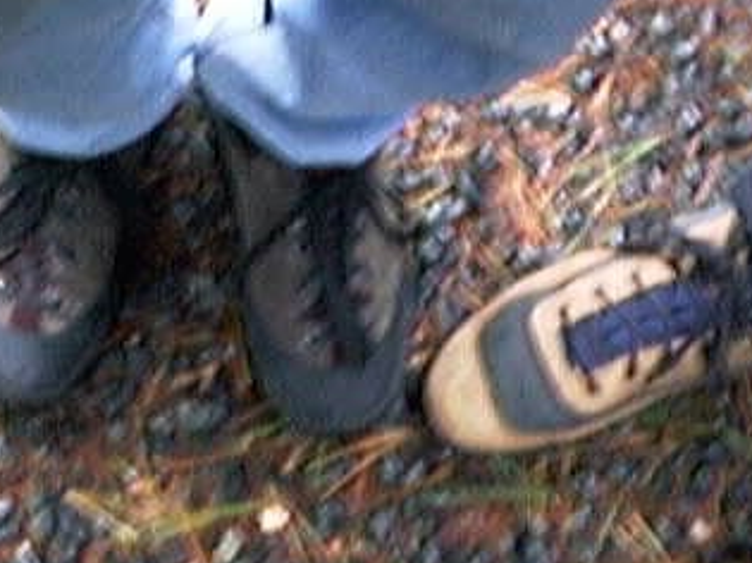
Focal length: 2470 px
camera-to-hiking boot at (598,339) distance	1.59m.
the surface at (328,533) observed depth	1.63m.
depth of the boot tongue at (645,323)	1.59m.
est. distance the shoelace at (335,251) to the surface at (185,175)	0.14m.
range the boot tongue at (645,323) to the black shoe at (323,287)	0.21m.
direct distance the surface at (328,533)–the hiking boot at (598,339)	0.22m.
the surface at (652,106) distance from lens	1.68m.
the black shoe at (323,287) depth (from camera)	1.58m.
